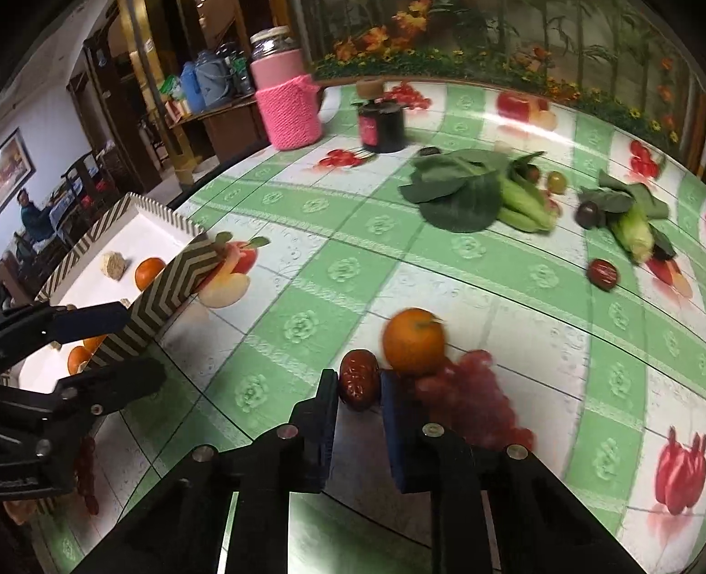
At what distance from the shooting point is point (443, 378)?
12.8 centimetres

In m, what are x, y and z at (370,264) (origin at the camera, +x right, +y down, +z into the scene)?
(0.012, -0.015, 0.186)

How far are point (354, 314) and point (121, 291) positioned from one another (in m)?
0.233

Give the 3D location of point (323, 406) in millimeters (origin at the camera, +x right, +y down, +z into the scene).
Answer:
(-10, 41, 90)

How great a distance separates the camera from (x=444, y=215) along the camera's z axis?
0.203 metres

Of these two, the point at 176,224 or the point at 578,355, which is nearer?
the point at 578,355

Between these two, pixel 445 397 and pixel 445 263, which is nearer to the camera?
pixel 445 397

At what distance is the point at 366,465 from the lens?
0.107 meters

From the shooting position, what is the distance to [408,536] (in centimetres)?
8.1

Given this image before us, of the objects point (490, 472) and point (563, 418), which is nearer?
point (490, 472)

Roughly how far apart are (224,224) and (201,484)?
248 mm

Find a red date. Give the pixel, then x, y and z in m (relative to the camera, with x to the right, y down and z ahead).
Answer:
(356, 380), at (0.001, 0.039, 0.114)

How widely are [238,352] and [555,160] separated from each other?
411mm

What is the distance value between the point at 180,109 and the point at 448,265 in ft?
6.519

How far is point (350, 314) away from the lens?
16.2 centimetres

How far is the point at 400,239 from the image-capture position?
0.198 m

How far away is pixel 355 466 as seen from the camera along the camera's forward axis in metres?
0.107

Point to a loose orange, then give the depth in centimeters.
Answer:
(414,341), 11.5 centimeters

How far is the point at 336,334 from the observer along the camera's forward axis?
6.07 inches
